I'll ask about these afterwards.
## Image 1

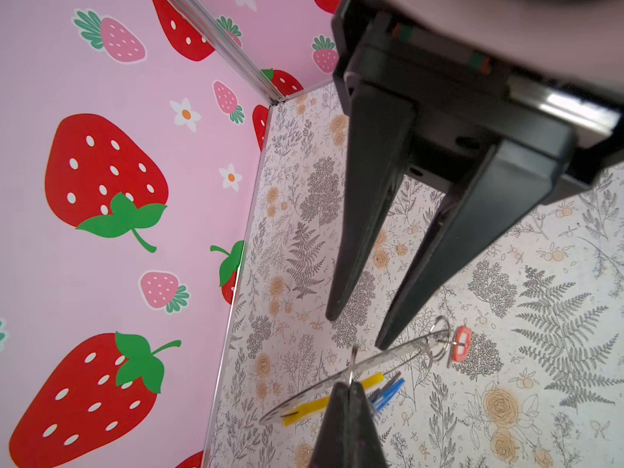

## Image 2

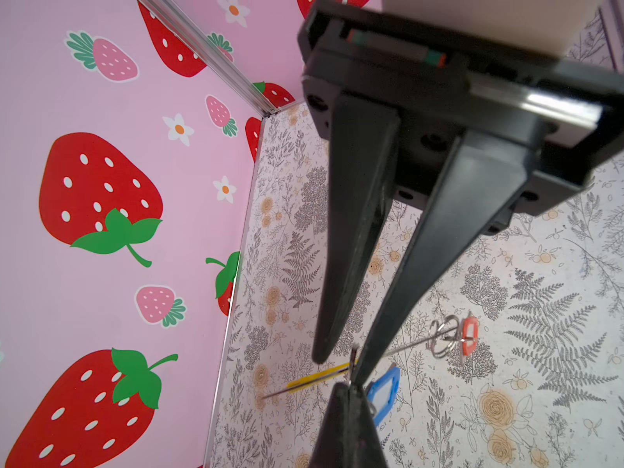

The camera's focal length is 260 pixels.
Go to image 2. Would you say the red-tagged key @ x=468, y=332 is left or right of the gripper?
right
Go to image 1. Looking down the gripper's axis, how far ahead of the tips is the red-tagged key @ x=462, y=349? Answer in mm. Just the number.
199
